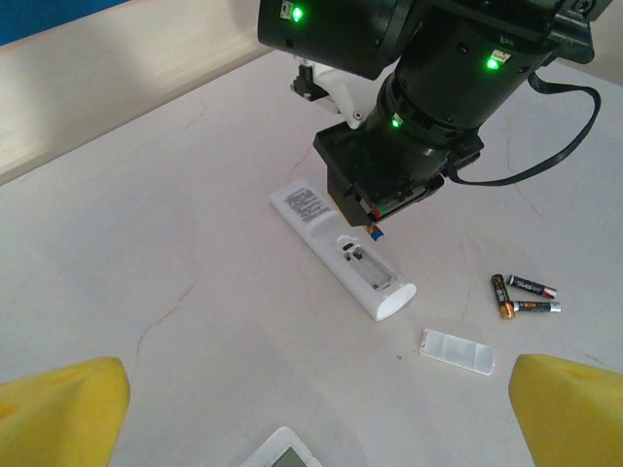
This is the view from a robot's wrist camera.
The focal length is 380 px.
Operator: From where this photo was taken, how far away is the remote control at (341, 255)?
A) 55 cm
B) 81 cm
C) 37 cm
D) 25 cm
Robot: C
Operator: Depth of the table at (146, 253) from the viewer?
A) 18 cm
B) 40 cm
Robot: B
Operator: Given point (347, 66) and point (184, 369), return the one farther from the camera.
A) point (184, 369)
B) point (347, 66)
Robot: A
